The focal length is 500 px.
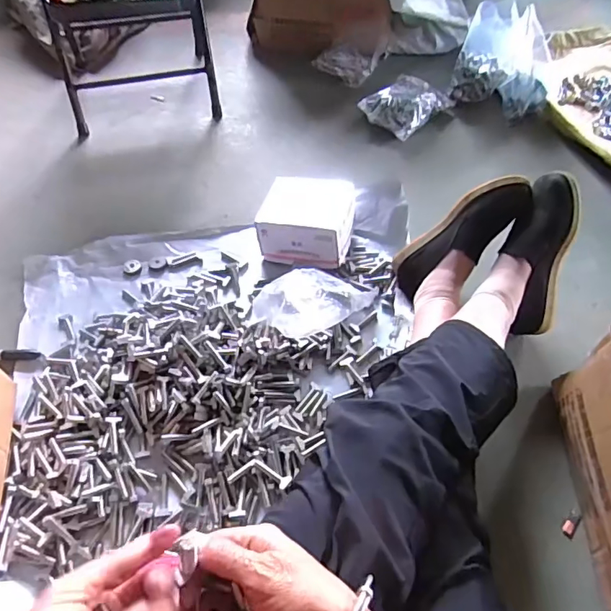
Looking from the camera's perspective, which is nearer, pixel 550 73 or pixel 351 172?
pixel 351 172

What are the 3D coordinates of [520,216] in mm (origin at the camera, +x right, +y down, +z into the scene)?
(332, -137, 764)

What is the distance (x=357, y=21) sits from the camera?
1.250 m

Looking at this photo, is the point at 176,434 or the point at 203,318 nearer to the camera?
the point at 176,434

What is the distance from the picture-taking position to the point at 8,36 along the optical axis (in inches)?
54.91

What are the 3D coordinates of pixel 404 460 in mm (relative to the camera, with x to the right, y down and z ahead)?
(87, 135, 433)

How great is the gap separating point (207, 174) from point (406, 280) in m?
0.496

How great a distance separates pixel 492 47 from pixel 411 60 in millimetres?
265

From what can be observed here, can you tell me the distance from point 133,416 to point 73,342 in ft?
0.613

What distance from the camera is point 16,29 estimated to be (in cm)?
142.6

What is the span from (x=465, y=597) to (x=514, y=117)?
1.052 metres

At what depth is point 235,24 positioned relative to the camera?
4.598 ft

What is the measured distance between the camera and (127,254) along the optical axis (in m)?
0.912

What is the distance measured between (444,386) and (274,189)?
19.38 inches

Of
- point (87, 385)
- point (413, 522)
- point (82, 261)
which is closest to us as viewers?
point (413, 522)

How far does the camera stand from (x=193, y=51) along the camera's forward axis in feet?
4.320

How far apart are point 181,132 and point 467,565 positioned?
1.034 m

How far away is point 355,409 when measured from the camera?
0.472 m

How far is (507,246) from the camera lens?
759 millimetres

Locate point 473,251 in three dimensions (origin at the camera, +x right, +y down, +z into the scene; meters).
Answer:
(0.265, -0.085, 0.780)

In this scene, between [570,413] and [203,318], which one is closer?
[570,413]

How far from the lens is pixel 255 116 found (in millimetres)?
1194

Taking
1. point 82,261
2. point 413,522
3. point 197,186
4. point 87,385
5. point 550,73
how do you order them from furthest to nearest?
point 550,73 → point 197,186 → point 82,261 → point 87,385 → point 413,522
